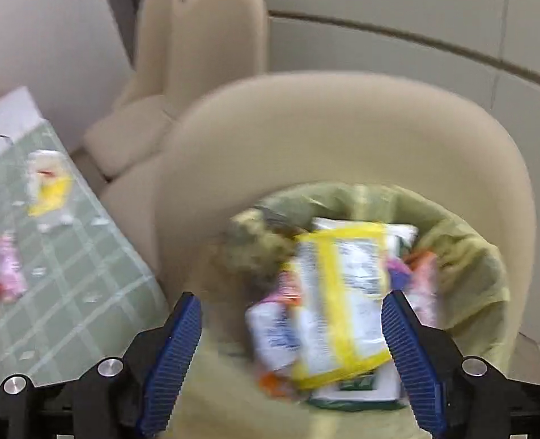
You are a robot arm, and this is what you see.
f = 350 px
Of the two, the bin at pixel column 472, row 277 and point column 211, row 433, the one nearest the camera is point column 211, row 433.
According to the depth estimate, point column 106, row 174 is 113.4 centimetres from the camera.
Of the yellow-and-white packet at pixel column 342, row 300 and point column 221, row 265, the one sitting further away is point column 221, row 265.
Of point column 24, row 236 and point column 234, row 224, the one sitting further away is point column 24, row 236.
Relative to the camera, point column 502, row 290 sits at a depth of 18.8 centimetres.
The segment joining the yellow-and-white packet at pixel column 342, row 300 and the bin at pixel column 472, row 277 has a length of 10.9 centimetres.
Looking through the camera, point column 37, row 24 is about 146.3 centimetres away.
